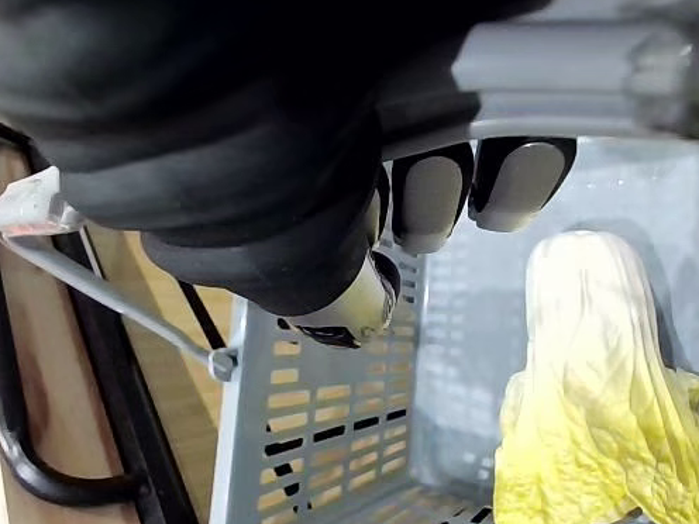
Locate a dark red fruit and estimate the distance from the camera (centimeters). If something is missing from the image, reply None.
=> None
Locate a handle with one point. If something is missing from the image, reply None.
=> x=613, y=62
